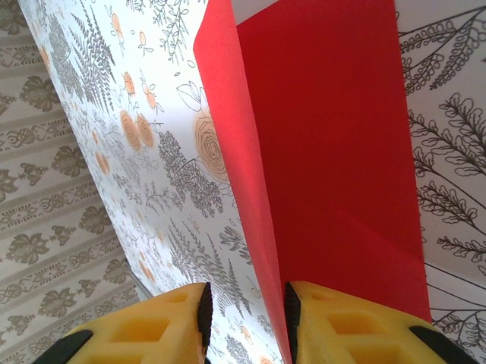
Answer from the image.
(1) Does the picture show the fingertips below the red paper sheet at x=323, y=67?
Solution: Yes.
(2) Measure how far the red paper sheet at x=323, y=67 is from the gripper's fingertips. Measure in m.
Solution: Approx. 0.075 metres.
